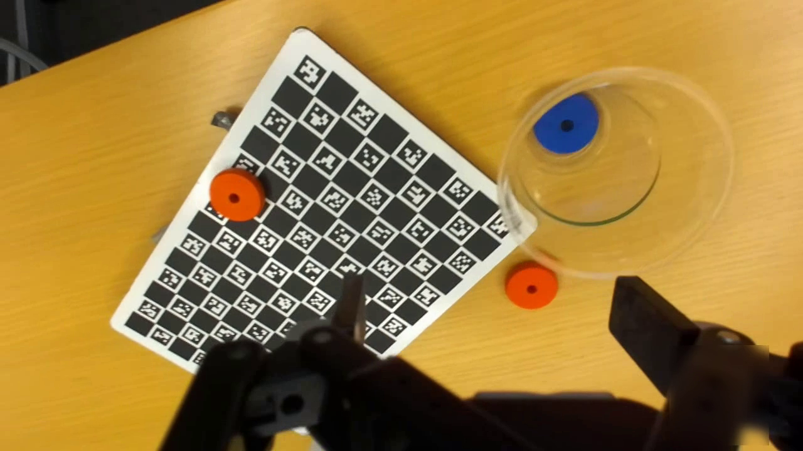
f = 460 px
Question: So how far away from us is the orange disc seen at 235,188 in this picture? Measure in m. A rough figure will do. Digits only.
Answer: 0.31

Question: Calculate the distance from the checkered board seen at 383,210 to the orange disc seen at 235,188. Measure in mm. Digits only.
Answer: 100

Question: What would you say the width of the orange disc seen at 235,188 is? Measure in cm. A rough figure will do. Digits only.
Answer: 4

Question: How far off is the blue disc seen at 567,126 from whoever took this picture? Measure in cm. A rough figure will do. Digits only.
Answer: 28

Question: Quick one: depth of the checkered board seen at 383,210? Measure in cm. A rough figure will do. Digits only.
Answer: 32

